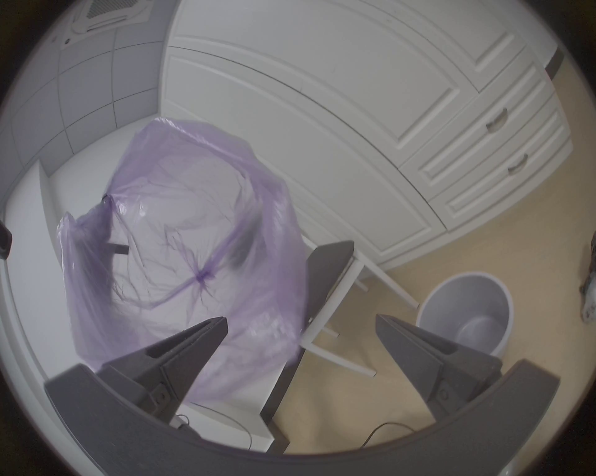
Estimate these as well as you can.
Relative to the camera, pixel x=231, y=97 sits at a depth of 52.7 cm.
With pixel x=401, y=153 set to zero depth, pixel x=322, y=254 sits at 20.0 cm.
In the comparison between pixel x=395, y=210 and pixel x=342, y=134, the closer to the camera is pixel x=342, y=134.
From the viewpoint of this photo, pixel x=405, y=188 is 52.4 cm away.
The z-distance from the camera to pixel x=366, y=283 is 97.3 cm.
In the real scene, pixel x=401, y=153 and pixel x=395, y=210 are separated by 23.7 cm, point to point.
